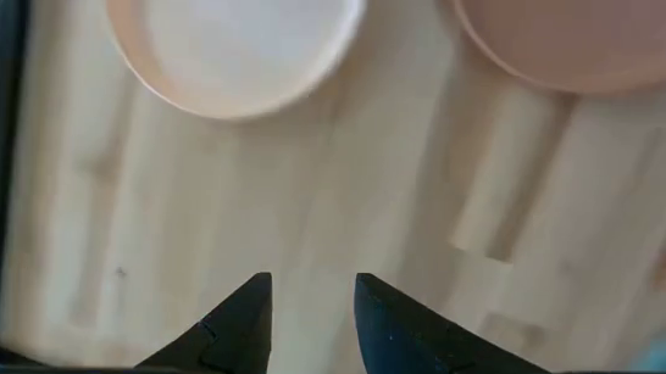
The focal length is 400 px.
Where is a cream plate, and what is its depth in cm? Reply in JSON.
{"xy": [237, 49], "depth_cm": 29.2}
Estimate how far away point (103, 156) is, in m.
0.33
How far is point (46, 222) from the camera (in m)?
0.35
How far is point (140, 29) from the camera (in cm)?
30.0
